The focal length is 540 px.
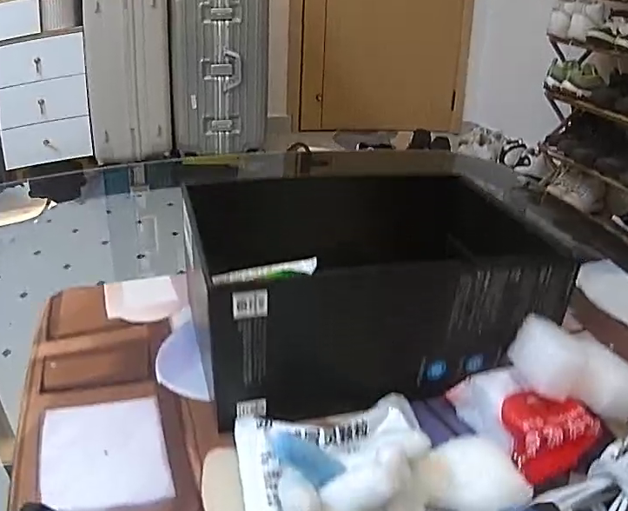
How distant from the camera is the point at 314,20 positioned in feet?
7.594

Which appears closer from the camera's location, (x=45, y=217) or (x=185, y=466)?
(x=185, y=466)

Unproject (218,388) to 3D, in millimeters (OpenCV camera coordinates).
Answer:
(-38, 53, 206)

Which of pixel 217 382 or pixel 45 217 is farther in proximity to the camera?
pixel 45 217

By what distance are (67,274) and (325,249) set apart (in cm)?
18.7

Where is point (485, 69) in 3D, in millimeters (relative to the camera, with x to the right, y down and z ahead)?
(859, -966, 2510)

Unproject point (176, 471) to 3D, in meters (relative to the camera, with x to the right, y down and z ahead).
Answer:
(-0.055, 0.086, 0.197)

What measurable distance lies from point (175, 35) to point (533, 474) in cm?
186.6

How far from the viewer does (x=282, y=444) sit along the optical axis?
6.22 inches

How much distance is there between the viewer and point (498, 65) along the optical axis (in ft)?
7.904

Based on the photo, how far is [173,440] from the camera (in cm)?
21.3

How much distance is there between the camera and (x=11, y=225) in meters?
0.447

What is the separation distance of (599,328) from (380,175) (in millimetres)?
177

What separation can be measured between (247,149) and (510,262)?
6.065 ft

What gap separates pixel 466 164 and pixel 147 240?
1.404ft

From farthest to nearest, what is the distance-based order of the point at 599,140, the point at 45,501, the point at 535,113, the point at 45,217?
the point at 535,113, the point at 599,140, the point at 45,217, the point at 45,501

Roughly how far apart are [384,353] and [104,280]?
8.53 inches

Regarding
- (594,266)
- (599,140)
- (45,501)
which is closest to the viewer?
(45,501)

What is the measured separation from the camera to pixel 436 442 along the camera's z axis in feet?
0.722

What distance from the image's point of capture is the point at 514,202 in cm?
55.4

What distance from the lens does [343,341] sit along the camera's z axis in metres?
0.214

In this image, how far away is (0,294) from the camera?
0.330 m
